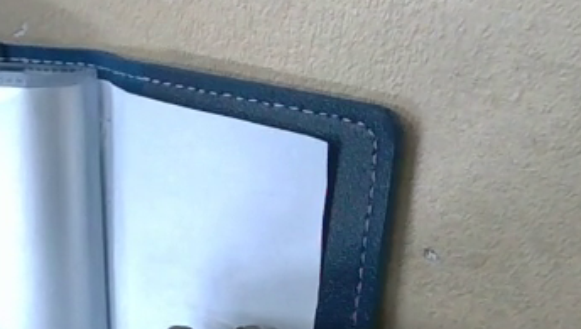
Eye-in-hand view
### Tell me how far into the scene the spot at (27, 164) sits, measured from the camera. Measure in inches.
6.2 in

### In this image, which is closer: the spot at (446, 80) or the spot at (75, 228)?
The spot at (446, 80)

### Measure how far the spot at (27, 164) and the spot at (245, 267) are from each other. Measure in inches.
2.1 in

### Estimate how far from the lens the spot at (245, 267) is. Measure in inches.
5.8 in

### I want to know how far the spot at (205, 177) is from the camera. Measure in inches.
5.9 in

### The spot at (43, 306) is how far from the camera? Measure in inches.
6.6 in

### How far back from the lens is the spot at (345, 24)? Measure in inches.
5.0 in

